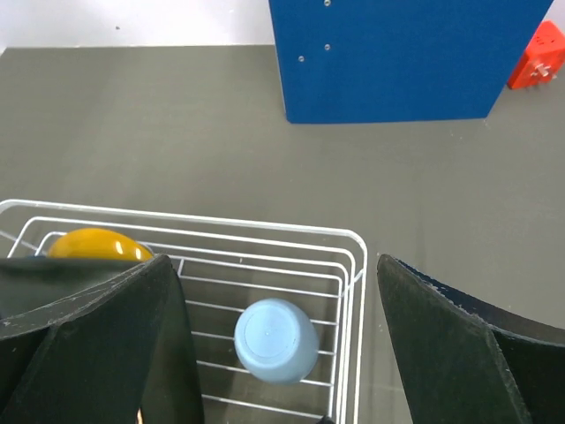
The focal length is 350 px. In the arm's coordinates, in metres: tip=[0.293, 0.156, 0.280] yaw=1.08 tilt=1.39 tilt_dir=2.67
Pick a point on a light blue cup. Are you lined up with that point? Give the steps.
Light blue cup: at (276, 339)
Where the gripper would land if lowered straight down: (299, 329)
Offset right in the picture ≈ -0.019 m
Offset up in the picture ≈ -0.008 m
Picture right, in the arm's axes = (cos(yaw), sin(yaw)) = (cos(1.08), sin(1.08)) = (0.471, 0.882)
Picture up, in the arm's axes = (-sin(yaw), cos(yaw)) = (-0.882, 0.471)
Move = offset right × picture right + offset up × picture up = -0.019 × (0.471, 0.882) + (-0.008) × (-0.882, 0.471) = (-0.002, -0.021) m
Goal = tip + move = (0.293, 0.156) + (-0.002, -0.021) = (0.291, 0.135) m
Distance to move = √((-0.002)² + (-0.021)²) = 0.021 m
Lined up (within 0.02 m)? 0.021 ≥ 0.02, so no
